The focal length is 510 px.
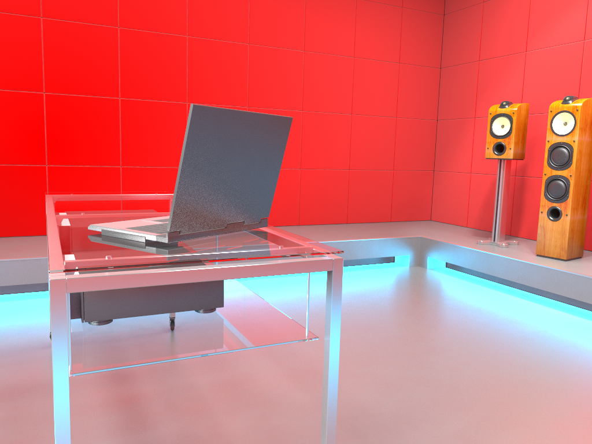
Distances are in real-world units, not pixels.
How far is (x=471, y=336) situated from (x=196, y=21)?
9.86 ft

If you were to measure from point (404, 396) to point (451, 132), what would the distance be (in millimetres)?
3525

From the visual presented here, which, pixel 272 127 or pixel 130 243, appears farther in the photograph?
pixel 272 127

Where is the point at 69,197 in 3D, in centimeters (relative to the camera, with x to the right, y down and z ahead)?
(-89, -10, 201)

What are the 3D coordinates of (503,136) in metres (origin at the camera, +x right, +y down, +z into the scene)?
(1.49, -0.62, 3.69)

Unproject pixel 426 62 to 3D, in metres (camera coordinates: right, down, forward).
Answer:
(1.26, -1.54, 4.93)

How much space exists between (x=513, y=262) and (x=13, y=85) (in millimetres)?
3531

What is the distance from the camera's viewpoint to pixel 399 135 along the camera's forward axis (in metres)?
4.91

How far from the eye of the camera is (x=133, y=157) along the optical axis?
3863 millimetres

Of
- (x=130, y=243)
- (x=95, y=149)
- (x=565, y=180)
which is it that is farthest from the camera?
(x=95, y=149)

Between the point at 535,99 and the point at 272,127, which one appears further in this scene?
the point at 535,99

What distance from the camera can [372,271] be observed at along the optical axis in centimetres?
396

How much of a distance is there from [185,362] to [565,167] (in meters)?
2.61

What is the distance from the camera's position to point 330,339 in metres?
1.07

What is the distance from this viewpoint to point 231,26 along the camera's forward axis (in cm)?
406

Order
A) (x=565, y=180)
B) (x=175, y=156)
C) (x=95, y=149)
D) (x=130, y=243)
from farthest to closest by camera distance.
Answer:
(x=175, y=156) → (x=95, y=149) → (x=565, y=180) → (x=130, y=243)

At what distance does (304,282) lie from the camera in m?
3.55

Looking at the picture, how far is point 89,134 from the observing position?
3708 mm

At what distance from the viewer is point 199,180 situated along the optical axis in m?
1.06

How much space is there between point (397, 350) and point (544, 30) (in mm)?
2995

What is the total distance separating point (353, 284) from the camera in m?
3.54

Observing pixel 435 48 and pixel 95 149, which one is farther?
pixel 435 48

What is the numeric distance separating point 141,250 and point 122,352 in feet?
0.70
